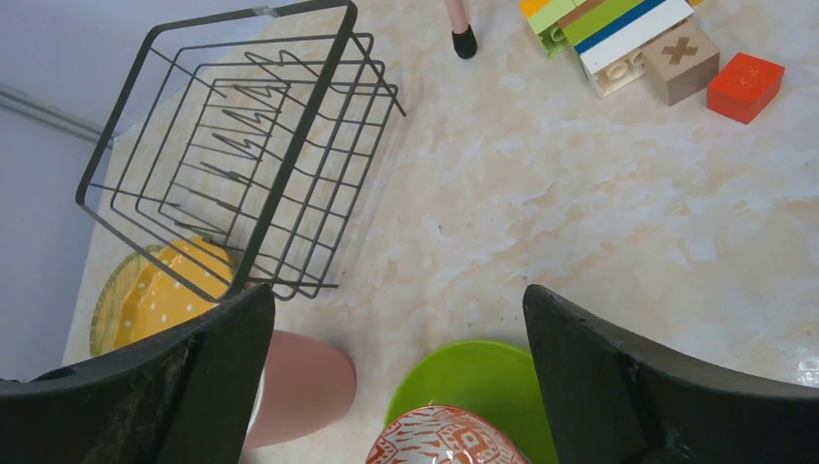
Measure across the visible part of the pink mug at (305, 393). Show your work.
Actual span ≈ 7.1 cm
Edge pixels: (294, 438), (320, 340)
Apparent span = √((320 - 294)² + (438 - 340)²) = 101 px
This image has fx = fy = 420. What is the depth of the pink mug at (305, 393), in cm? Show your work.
Depth = focal length · actual span / apparent span = 420 · 7.1 / 101 = 29.5 cm
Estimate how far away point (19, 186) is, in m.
0.75
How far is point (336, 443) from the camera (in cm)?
34.2
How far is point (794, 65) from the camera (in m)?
0.24
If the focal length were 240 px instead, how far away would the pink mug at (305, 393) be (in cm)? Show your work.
Depth = focal length · actual span / apparent span = 240 · 7.1 / 101 = 16.9 cm
